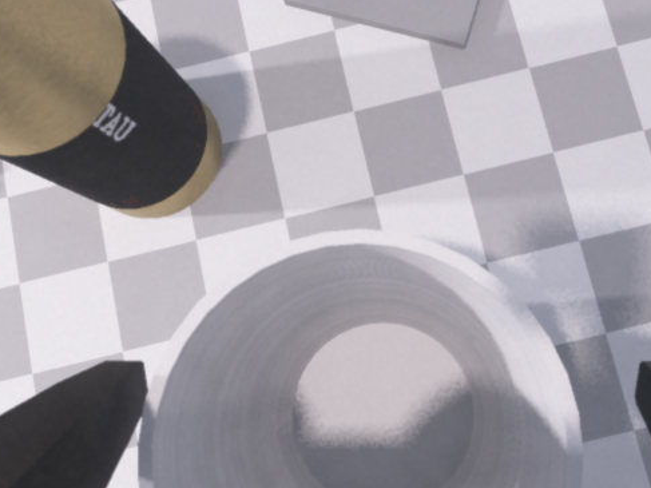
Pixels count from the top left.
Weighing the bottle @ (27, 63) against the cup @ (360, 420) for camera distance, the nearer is the bottle.
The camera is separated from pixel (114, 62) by 152mm.
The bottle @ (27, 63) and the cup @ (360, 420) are 131mm apart.
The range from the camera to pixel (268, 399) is 185mm.
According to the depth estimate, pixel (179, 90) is 190mm from the camera.
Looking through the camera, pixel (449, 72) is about 217mm away.
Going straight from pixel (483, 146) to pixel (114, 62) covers 117mm.
